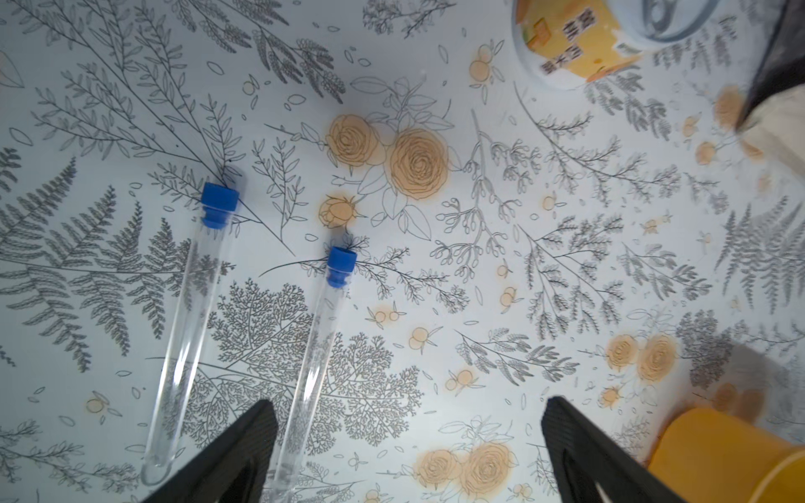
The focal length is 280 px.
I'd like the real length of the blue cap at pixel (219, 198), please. 2 cm.
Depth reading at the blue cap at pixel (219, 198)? 14 cm.
